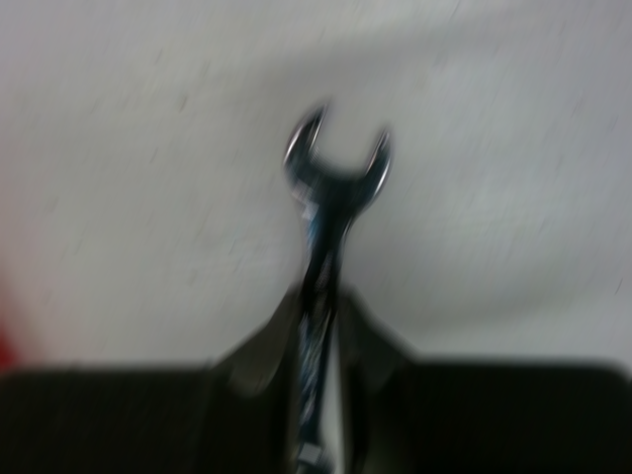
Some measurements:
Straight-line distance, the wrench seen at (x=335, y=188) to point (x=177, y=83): 61 millimetres.
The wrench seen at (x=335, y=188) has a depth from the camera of 132 millimetres.
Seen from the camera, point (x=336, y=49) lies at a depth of 123 millimetres.
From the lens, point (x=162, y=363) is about 164 millimetres away.
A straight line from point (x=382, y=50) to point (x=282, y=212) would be 61 millimetres long.
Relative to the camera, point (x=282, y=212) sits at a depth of 140 millimetres.
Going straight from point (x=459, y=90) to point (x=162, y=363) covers 152 millimetres.
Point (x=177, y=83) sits 129 millimetres from the camera.
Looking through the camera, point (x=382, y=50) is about 122 millimetres away.
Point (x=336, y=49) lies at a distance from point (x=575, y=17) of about 71 millimetres.
